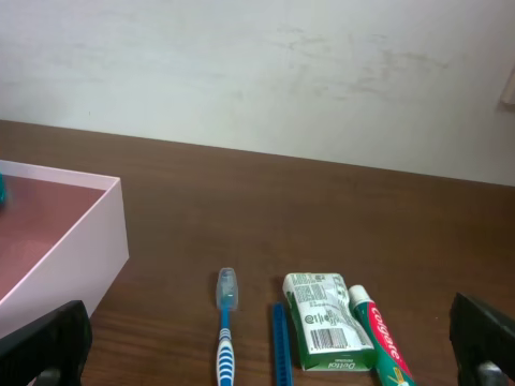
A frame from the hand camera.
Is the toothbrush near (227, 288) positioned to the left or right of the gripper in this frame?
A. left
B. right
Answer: A
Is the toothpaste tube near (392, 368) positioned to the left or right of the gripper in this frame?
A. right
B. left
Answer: A
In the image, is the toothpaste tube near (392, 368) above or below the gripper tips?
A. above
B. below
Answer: B
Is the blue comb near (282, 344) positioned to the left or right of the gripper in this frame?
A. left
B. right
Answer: B
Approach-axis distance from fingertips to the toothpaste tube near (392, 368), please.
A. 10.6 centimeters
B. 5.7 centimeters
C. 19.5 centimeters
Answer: A
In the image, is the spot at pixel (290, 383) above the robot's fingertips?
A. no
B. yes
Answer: A
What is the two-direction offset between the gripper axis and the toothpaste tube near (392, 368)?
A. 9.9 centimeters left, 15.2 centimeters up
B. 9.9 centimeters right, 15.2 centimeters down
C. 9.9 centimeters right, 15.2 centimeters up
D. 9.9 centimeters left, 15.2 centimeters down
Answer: B
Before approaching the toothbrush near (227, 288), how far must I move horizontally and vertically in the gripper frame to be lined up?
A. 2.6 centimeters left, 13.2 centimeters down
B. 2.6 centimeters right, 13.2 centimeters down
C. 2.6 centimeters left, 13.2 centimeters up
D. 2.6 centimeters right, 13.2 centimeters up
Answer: A
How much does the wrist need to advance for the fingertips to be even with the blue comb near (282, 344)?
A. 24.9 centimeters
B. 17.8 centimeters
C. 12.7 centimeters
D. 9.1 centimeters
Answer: C
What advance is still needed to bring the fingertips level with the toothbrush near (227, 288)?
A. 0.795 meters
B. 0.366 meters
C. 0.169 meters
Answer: C
